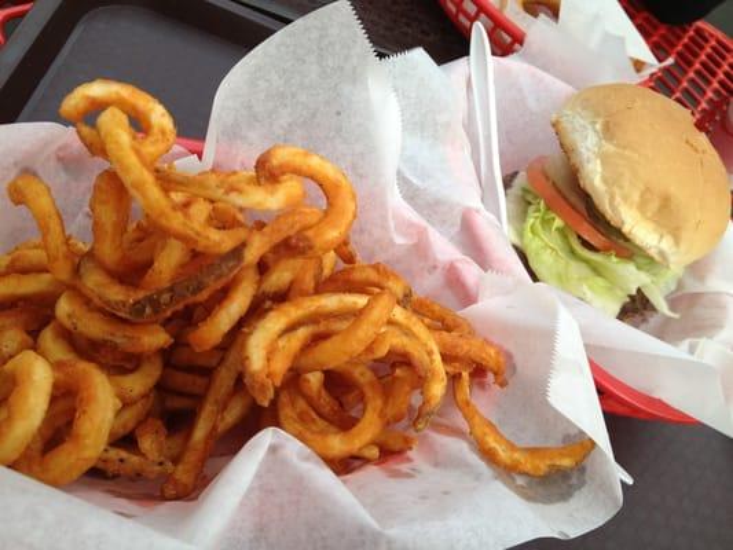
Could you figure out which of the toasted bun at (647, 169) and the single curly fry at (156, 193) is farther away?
the toasted bun
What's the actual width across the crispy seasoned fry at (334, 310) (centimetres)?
5.1 cm
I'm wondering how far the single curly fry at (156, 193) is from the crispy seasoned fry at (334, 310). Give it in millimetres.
82 mm
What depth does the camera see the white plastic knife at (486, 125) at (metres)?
0.572 m
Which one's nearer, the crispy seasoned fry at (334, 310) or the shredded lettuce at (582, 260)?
the crispy seasoned fry
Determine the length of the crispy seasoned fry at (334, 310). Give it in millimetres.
73 mm
